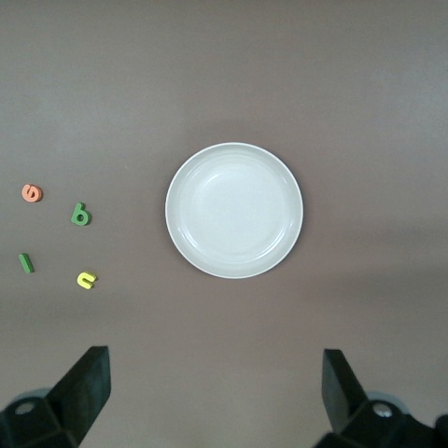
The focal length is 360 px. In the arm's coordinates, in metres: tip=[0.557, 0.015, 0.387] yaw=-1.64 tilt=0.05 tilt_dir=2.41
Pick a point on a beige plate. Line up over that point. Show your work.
Beige plate: at (234, 211)
Going straight down, the gripper lands at: (241, 225)
Gap right in the picture ≈ -0.010 m
Gap up in the picture ≈ 0.021 m
Picture right, in the arm's axes = (cos(yaw), sin(yaw)) = (cos(-1.64), sin(-1.64)) = (-0.069, -0.998)
Picture up, in the arm's axes = (-sin(yaw), cos(yaw)) = (0.998, -0.069)
Move = gap right * picture right + gap up * picture up = -0.010 * (-0.069, -0.998) + 0.021 * (0.998, -0.069) = (0.022, 0.009) m
New position = tip + move = (0.557, 0.015) + (0.022, 0.009) = (0.579, 0.024) m
Length of the move = sqrt(0.022^2 + 0.009^2) = 0.024 m
Lined up before the move (within 0.02 m)? 0.024 >= 0.02, so no
